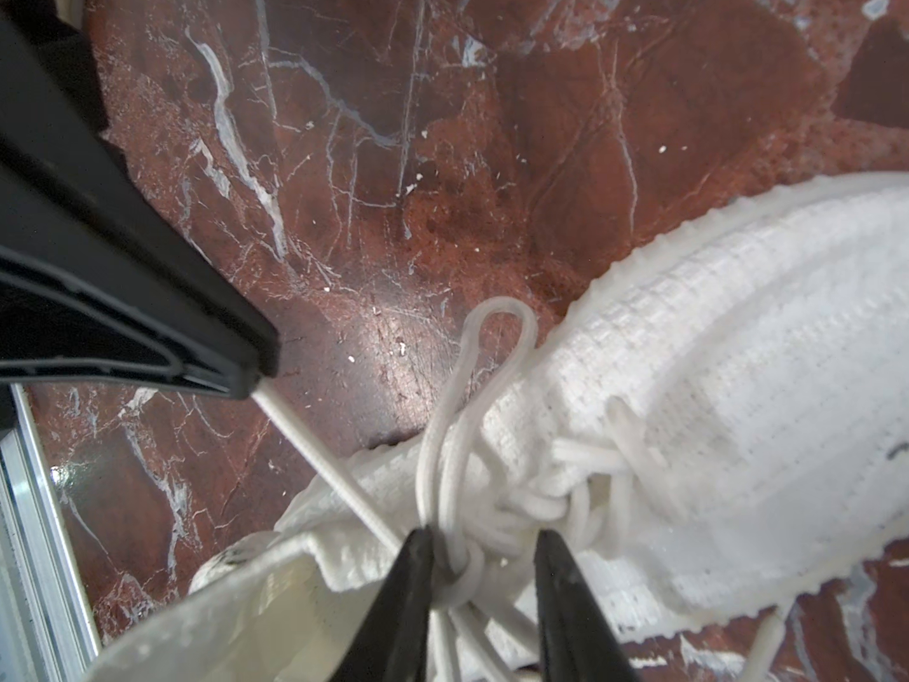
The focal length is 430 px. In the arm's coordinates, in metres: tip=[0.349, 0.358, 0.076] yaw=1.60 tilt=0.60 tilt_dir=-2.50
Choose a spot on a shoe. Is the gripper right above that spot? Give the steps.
Shoe: at (785, 378)
Where the gripper would land: (475, 549)
Gap right in the image ≈ 0.068 m
Gap up in the image ≈ 0.034 m
Image right, in the arm's axes = (cos(yaw), sin(yaw)) = (cos(1.60), sin(1.60)) = (-0.029, 1.000)
Image up, in the arm's axes = (-sin(yaw), cos(yaw)) = (-1.000, -0.029)
Move = gap right × image right + gap up × image up = 0.068 × (-0.029, 1.000) + 0.034 × (-1.000, -0.029) = (-0.036, 0.067) m
Goal = tip + move = (0.349, 0.358) + (-0.036, 0.067) = (0.313, 0.425) m
Distance to move = √((-0.036)² + 0.067²) = 0.076 m
Lined up (within 0.02 m)? 0.076 ≥ 0.02, so no
